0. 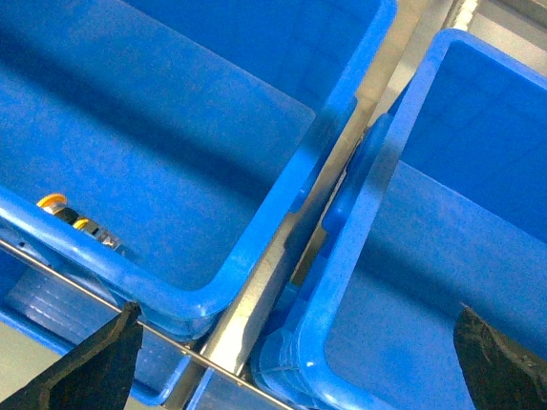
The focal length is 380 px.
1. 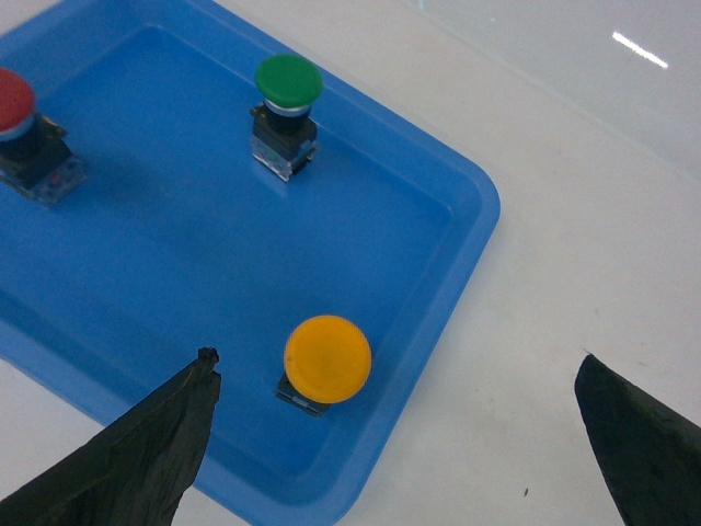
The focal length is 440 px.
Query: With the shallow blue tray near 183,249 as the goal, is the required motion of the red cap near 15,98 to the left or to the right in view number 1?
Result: right
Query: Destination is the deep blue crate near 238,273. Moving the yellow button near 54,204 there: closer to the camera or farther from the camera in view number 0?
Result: closer
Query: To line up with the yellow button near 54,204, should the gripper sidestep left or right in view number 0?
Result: left
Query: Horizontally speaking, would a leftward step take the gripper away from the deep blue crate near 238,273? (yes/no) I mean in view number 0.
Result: no
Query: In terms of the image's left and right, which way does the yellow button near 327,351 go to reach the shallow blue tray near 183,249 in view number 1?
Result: left
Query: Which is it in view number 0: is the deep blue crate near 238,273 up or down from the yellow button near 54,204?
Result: down
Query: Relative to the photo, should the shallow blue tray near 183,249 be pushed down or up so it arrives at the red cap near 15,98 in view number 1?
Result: up
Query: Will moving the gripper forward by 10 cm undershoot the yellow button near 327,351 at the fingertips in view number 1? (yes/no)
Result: no
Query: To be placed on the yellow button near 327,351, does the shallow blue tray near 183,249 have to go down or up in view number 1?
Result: down
